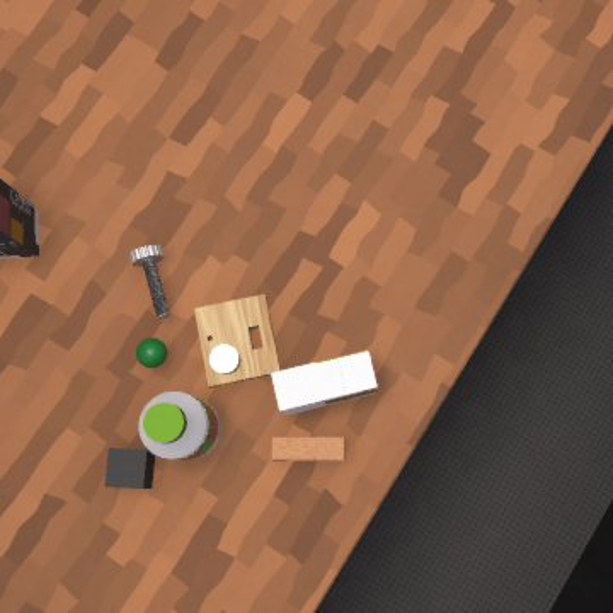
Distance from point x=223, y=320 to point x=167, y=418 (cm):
13 centimetres
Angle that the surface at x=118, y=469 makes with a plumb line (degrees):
90°
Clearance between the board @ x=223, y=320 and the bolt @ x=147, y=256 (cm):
2 centimetres
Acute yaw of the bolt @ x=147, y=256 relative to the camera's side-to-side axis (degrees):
74°
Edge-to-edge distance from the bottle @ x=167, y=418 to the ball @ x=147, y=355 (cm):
3 centimetres
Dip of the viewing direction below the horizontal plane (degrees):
79°
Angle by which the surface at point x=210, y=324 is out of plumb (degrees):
90°
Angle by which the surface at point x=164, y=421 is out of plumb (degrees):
90°
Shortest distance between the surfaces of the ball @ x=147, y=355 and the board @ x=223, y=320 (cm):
3 centimetres
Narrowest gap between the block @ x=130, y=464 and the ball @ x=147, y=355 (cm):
7 centimetres
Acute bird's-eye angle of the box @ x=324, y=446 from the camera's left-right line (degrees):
1°
